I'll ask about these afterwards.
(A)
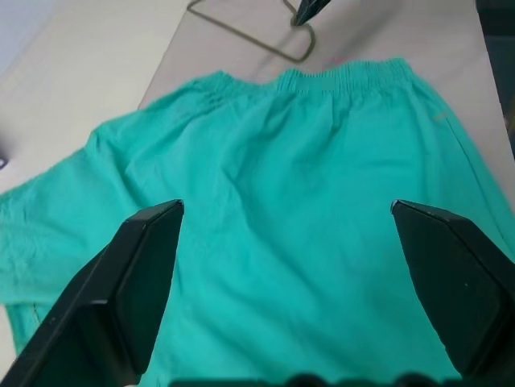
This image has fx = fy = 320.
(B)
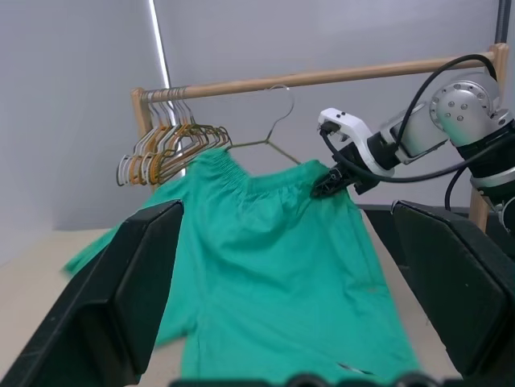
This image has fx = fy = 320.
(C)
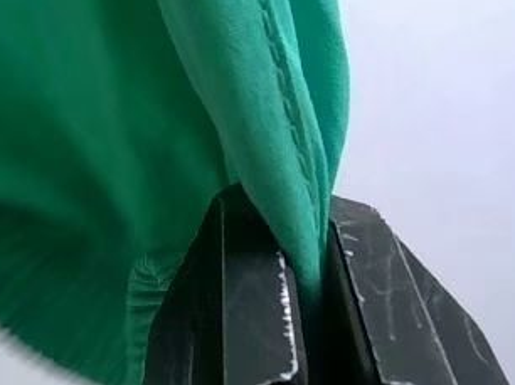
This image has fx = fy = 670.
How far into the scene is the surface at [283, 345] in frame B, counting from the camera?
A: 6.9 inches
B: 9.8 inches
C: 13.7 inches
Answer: C
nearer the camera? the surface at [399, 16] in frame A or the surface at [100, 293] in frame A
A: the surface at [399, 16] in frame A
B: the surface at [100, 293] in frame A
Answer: B
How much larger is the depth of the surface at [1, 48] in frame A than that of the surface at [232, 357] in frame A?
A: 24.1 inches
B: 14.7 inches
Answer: B
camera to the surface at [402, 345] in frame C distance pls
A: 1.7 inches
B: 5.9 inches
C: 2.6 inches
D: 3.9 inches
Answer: C
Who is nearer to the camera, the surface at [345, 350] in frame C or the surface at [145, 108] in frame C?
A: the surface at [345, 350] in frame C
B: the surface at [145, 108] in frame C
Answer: A
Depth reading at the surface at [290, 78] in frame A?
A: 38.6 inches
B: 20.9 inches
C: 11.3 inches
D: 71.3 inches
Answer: C
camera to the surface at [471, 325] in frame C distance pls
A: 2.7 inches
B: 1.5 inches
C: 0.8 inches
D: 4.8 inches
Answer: A
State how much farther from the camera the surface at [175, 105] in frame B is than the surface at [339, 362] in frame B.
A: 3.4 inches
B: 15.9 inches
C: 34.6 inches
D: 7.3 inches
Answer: B
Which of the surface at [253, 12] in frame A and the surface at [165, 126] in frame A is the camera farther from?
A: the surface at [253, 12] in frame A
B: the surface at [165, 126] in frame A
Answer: A
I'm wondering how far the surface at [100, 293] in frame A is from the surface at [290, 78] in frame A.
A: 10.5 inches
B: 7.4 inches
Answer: A
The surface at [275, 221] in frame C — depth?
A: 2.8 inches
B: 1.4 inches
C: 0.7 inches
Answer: A
